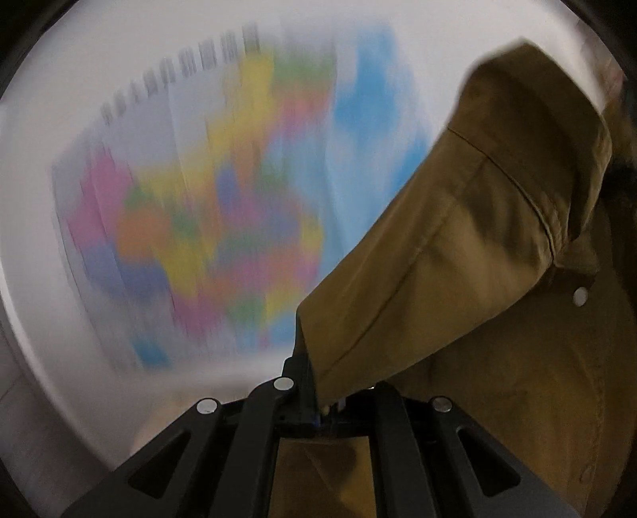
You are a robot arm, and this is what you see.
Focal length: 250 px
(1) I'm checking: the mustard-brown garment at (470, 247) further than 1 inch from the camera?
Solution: Yes.
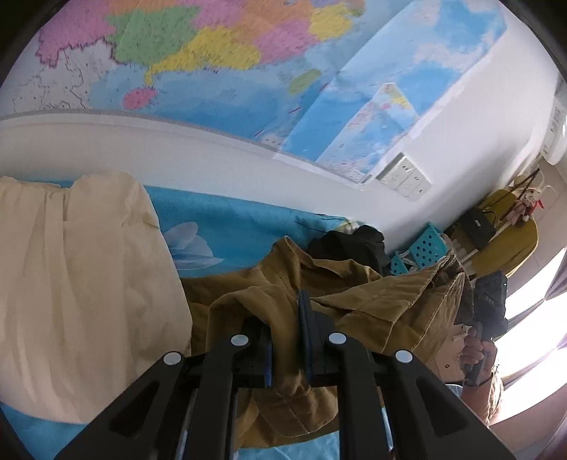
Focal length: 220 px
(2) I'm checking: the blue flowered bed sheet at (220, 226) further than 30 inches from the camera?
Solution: No.
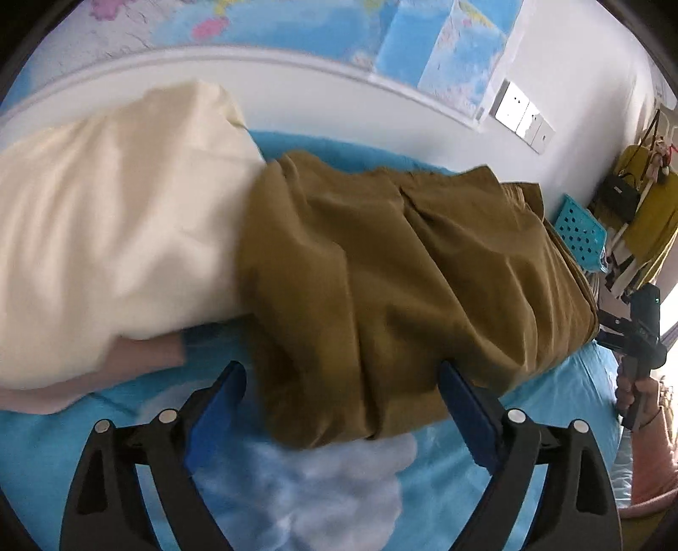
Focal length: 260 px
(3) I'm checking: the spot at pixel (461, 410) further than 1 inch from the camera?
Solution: Yes.
